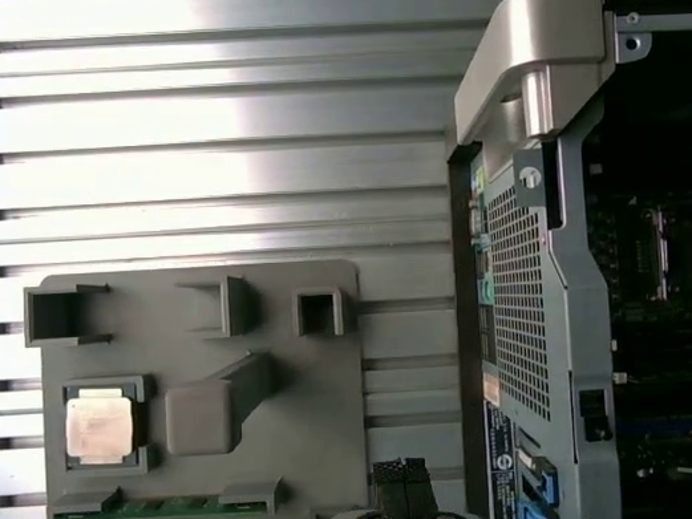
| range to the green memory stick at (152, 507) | 34.2 centimetres. |
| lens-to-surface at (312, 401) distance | 36.0 centimetres. |
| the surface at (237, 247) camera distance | 37.4 centimetres. |
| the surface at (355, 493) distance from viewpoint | 35.4 centimetres. |
